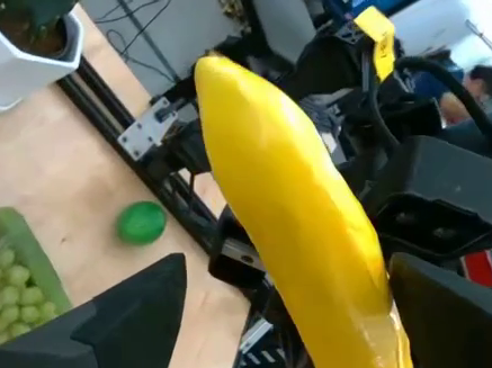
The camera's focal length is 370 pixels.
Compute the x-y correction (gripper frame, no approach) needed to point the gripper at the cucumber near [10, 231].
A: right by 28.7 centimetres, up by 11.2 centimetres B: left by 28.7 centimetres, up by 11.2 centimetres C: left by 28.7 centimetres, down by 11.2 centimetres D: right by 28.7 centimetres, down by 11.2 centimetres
C
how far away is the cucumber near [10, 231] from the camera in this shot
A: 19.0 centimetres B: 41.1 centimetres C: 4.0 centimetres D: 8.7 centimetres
B
